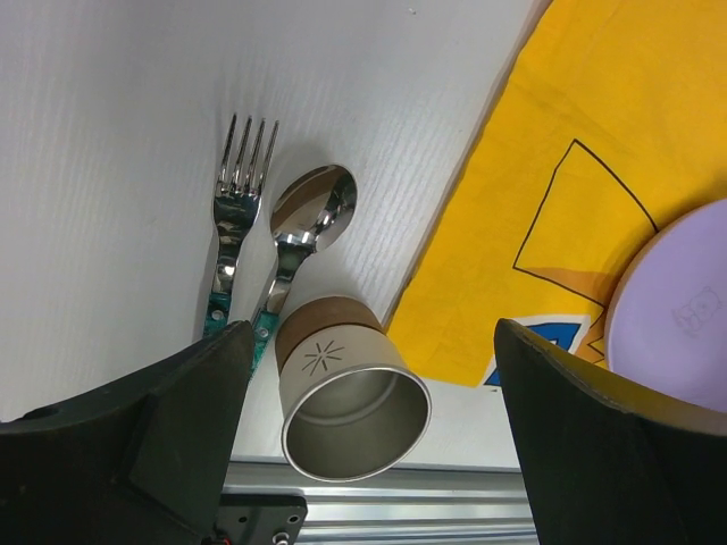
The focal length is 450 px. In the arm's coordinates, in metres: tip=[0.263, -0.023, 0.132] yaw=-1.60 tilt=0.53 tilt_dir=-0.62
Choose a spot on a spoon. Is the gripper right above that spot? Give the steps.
Spoon: pixel (314, 210)
Going straight down, the gripper lands at: (315, 233)
Error right in the image ≈ 0.000 m
Error up in the image ≈ 0.014 m
Image right, in the arm's axes = (cos(yaw), sin(yaw)) = (cos(-1.60), sin(-1.60)) = (-0.029, -1.000)
Image up, in the arm's axes = (-sin(yaw), cos(yaw)) = (1.000, -0.029)
Move = error right · image right + error up · image up = 0.000 · (-0.029, -1.000) + 0.014 · (1.000, -0.029) = (0.014, 0.000) m
Goal = tip + move = (0.263, -0.023) + (0.014, 0.000) = (0.277, -0.023) m
Distance to move = √(0.014² + 0.000²) = 0.014 m
Lined up (within 0.02 m)? 0.014 < 0.02, so yes
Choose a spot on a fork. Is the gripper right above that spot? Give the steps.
Fork: pixel (235, 204)
Going straight down, the gripper lands at: (315, 233)
Error right in the image ≈ -0.038 m
Error up in the image ≈ 0.016 m
Image right, in the arm's axes = (cos(yaw), sin(yaw)) = (cos(-1.60), sin(-1.60)) = (-0.029, -1.000)
Image up, in the arm's axes = (-sin(yaw), cos(yaw)) = (1.000, -0.029)
Move = error right · image right + error up · image up = -0.038 · (-0.029, -1.000) + 0.016 · (1.000, -0.029) = (0.017, 0.038) m
Goal = tip + move = (0.263, -0.023) + (0.017, 0.038) = (0.280, 0.015) m
Distance to move = √(0.017² + 0.038²) = 0.042 m
Lined up (within 0.02 m)? 0.042 ≥ 0.02, so no
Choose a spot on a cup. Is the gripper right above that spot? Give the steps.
Cup: pixel (357, 409)
Going straight down, the gripper lands at: (315, 233)
Error right in the image ≈ 0.016 m
Error up in the image ≈ -0.113 m
Image right, in the arm's axes = (cos(yaw), sin(yaw)) = (cos(-1.60), sin(-1.60)) = (-0.029, -1.000)
Image up, in the arm's axes = (-sin(yaw), cos(yaw)) = (1.000, -0.029)
Move = error right · image right + error up · image up = 0.016 · (-0.029, -1.000) + (-0.113) · (1.000, -0.029) = (-0.113, -0.013) m
Goal = tip + move = (0.263, -0.023) + (-0.113, -0.013) = (0.150, -0.036) m
Distance to move = √((-0.113)² + (-0.013)²) = 0.114 m
Lined up (within 0.02 m)? 0.114 ≥ 0.02, so no
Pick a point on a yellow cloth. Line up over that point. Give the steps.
Yellow cloth: pixel (602, 144)
Going straight down, the gripper lands at: (315, 233)
Error right in the image ≈ 0.189 m
Error up in the image ≈ 0.035 m
Image right, in the arm's axes = (cos(yaw), sin(yaw)) = (cos(-1.60), sin(-1.60)) = (-0.029, -1.000)
Image up, in the arm's axes = (-sin(yaw), cos(yaw)) = (1.000, -0.029)
Move = error right · image right + error up · image up = 0.189 · (-0.029, -1.000) + 0.035 · (1.000, -0.029) = (0.030, -0.190) m
Goal = tip + move = (0.263, -0.023) + (0.030, -0.190) = (0.293, -0.213) m
Distance to move = √(0.030² + (-0.190)²) = 0.192 m
Lined up to begin with (within 0.02 m)? 0.192 ≥ 0.02, so no
